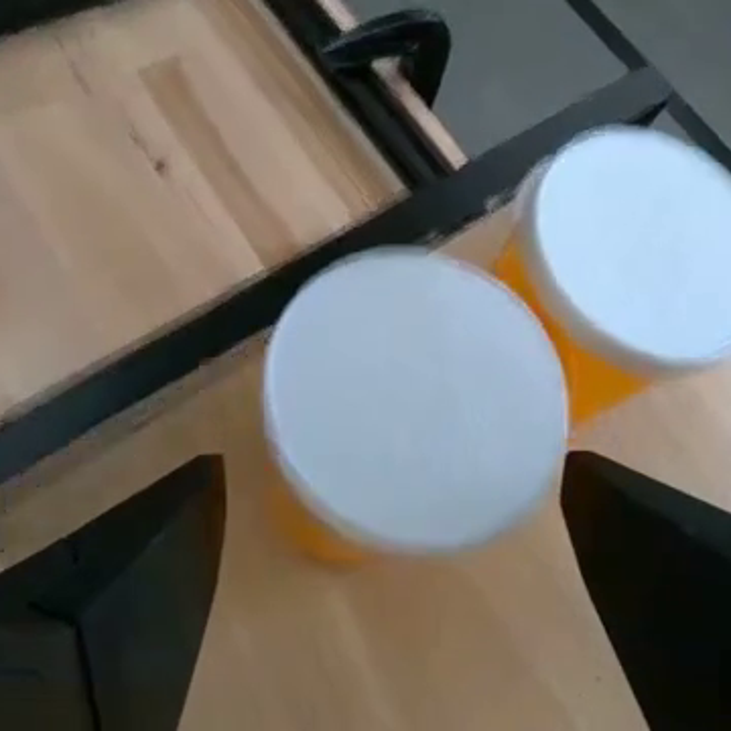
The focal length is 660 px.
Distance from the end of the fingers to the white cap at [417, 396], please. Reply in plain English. The distance separating the white cap at [417, 396] from the fingertips is 0.026 meters.
